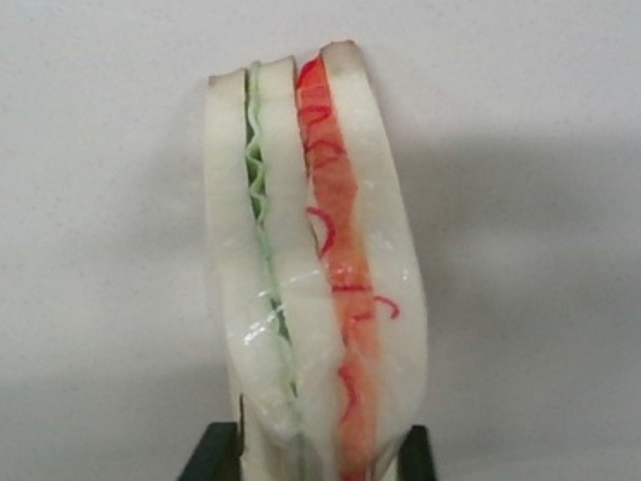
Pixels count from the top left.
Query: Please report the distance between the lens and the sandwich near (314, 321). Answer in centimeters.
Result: 15.3
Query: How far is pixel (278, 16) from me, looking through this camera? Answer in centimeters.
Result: 20.1
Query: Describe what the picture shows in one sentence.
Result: A plastic-wrapped sandwich with white bread and green and red-orange fillings is between two dark gripper tips above a plain, pale surface.
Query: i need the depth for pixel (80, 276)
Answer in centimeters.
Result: 22.4
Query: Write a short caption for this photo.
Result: Wrapped sandwich on pale surface
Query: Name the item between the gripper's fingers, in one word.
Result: Sandwich
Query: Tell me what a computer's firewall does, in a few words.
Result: Filters network traffic
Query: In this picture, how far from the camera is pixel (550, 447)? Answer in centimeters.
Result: 24.2
